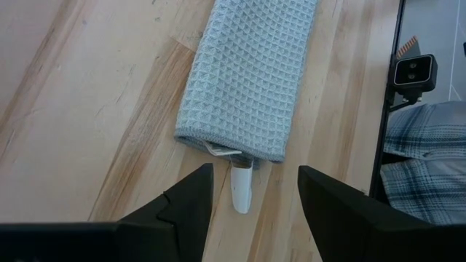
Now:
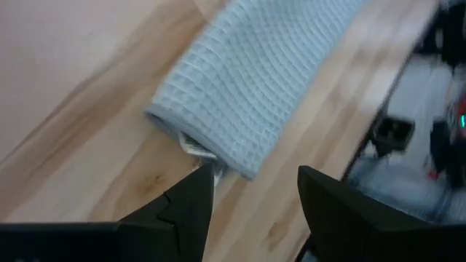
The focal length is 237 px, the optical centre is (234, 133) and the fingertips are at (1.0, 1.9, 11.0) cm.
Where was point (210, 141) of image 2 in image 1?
[231, 141]
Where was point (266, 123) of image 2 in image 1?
[275, 111]
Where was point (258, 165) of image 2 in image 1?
[281, 148]
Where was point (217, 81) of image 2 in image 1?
[219, 93]
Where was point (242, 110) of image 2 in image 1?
[250, 108]
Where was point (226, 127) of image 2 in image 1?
[241, 126]
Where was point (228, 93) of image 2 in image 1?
[232, 99]
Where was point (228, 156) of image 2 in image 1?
[252, 149]
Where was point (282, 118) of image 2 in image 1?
[289, 102]
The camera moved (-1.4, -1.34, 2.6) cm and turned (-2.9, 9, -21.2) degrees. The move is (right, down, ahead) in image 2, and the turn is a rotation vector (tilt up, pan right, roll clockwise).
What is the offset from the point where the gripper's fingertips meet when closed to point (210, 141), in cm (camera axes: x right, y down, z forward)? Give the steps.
Match in image 1: (231, 141)
Lens distortion: small
With the camera's turn undone = (231, 141) rotated by (2.9, -9, 21.2) degrees = (194, 121)
Parallax in y = 121 - 141 = -20 px
Pixels from centre = 121 - 133 = -12 px
Depth = (focal length * move down - pixels from centre * move ahead) / parallax = (237 * (-1.34) - (-12) * 2.6) / (-20) = (-317.58 - (-31.2)) / (-20) = -286.38 / (-20) = 14.3 cm
Right of the camera = (x - centre x) * depth / focal length = (210 - 234) * 14.3 / 237 = -1.4 cm
Down from the camera = (y - centre y) * depth / focal length = (141 - 133) * 14.3 / 237 = 0.5 cm
From the fingertips = (right, down, depth) - fingertips = (-1.4, 0.5, 14.3) - (1.0, 1.9, 11.0) = (-2.4, -1.4, 3.3) cm
If I closed now, would that point be between the fingertips? no
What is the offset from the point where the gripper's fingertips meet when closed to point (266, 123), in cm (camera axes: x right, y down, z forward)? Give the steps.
Match in image 1: (275, 111)
Lens distortion: small
With the camera's turn undone = (275, 111) rotated by (2.9, -9, 21.2) degrees = (246, 109)
Parallax in x = 246 - 266 = -20 px
Pixels from centre = 246 - 234 = 12 px
Depth = (focal length * move right - pixels from centre * move ahead) / parallax = (237 * (-1.4) - 12 * 2.6) / (-20) = (-331.8 - 31.2) / (-20) = -363 / (-20) = 18.1 cm
Right of the camera = (x - centre x) * depth / focal length = (266 - 234) * 18.1 / 237 = 2.4 cm
Down from the camera = (y - centre y) * depth / focal length = (123 - 133) * 18.1 / 237 = -0.8 cm
From the fingertips = (right, down, depth) - fingertips = (2.4, -0.8, 18.1) - (1.0, 1.9, 11.0) = (1.4, -2.7, 7.1) cm
If I closed now, would that point be between the fingertips? no
